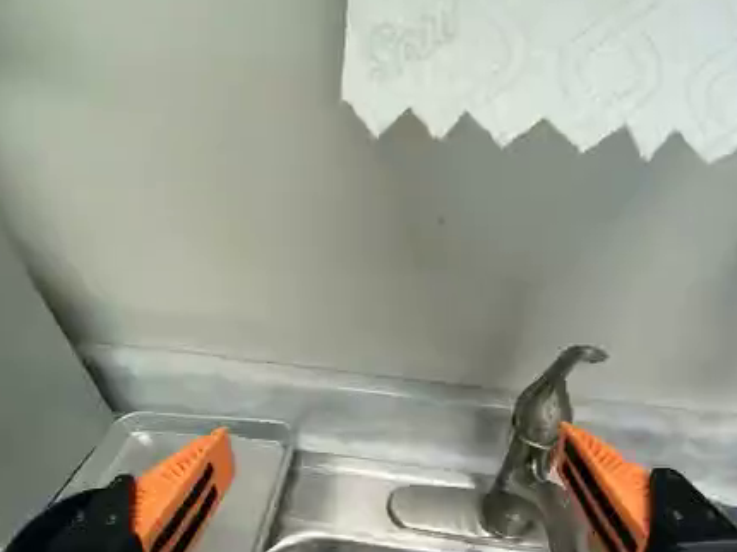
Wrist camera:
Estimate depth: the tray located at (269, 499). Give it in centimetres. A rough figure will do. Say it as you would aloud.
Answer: forty-three centimetres
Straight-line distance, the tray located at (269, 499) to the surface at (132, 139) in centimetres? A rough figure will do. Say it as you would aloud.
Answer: thirty-eight centimetres
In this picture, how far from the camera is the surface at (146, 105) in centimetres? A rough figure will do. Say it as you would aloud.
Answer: thirty-eight centimetres
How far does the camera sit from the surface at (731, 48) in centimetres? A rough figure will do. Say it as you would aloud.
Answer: thirteen centimetres
